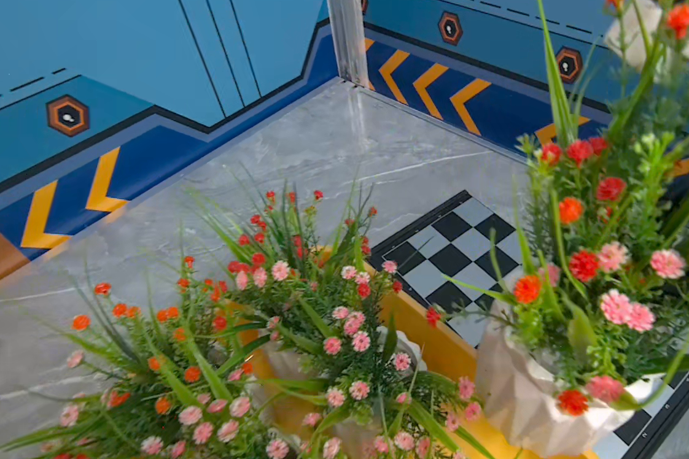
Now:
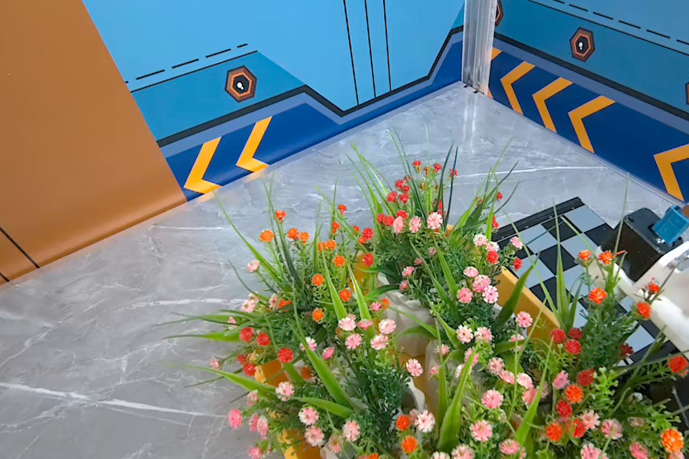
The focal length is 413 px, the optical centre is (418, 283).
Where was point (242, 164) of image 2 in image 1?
[93, 205]
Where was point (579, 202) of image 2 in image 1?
[466, 195]
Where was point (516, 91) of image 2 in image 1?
[397, 81]
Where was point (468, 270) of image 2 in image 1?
[337, 312]
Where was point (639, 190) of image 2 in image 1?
[525, 170]
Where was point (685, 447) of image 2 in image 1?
moved
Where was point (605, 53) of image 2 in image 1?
[473, 35]
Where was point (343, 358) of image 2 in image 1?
[198, 452]
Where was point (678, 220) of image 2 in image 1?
moved
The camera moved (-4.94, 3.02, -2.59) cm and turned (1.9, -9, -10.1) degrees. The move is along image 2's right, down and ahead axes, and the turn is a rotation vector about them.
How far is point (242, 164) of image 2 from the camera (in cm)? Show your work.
Same point in image 1: (93, 205)
Lens distortion: small, but non-square pixels can throw off triangulation
Estimated depth ≈ 66.4 cm
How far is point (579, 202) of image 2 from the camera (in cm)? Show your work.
Same point in image 1: (466, 195)
Lens distortion: small
Without the rotation = (466, 195) rotated by (-1.9, 9, 10.1) degrees = (547, 222)
Disparity in x = 547 − 579 = -32 px
Pixels from centre = 547 − 418 = 129 px
Depth = (focal length × move right − pixels from centre × move ahead) / disparity = (413 × (-4.94) − 129 × (-2.59)) / (-32) = (-2040.22 − (-334.11)) / (-32) = -1706.11 / (-32) = 53.3 cm
